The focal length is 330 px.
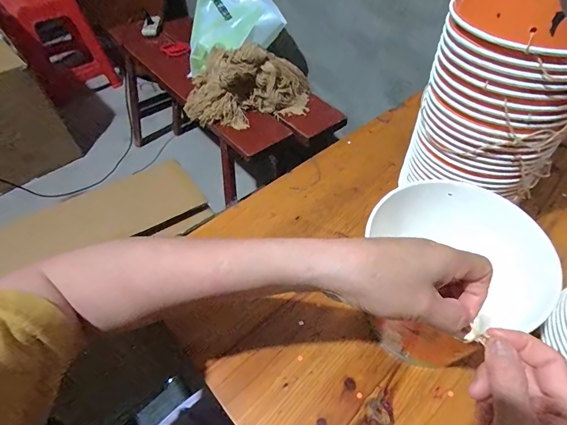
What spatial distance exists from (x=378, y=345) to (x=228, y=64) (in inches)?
31.50

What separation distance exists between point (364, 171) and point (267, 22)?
0.703 meters

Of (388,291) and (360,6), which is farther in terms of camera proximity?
(360,6)

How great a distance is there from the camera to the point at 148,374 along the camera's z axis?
1.889 feet

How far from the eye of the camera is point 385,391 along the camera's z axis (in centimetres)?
33.7

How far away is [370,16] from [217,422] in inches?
39.93

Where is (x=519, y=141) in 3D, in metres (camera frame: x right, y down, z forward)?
(0.246, -0.073, 0.329)

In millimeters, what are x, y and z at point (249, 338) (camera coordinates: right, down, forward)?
(-37, 144, 386)

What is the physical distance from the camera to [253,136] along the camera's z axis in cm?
94.9

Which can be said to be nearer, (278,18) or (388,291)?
(388,291)

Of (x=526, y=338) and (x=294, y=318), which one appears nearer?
(x=526, y=338)

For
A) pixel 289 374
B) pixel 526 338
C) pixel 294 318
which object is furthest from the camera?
pixel 294 318

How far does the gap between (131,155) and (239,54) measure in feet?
2.897

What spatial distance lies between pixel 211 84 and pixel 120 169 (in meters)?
0.835

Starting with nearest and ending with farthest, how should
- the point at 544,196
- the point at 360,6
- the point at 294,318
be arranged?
the point at 294,318 < the point at 544,196 < the point at 360,6

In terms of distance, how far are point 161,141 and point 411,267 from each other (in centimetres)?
166.7

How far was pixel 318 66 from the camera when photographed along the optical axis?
44.44 inches

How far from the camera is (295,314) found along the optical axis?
1.296ft

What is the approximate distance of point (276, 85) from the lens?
95.2cm

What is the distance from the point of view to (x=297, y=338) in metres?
0.377

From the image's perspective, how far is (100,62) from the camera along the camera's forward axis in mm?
1815

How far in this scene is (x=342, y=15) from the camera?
38.64 inches

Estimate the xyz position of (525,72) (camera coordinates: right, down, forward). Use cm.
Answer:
(21.8, -12.6, 28.5)
